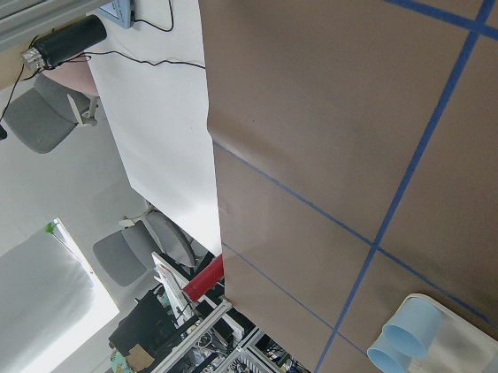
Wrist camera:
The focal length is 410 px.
Q1. What would a ruler say the blue cup at pixel [411, 329] is, lengthwise, in inches? Format: JSON
A1. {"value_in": 3.8}

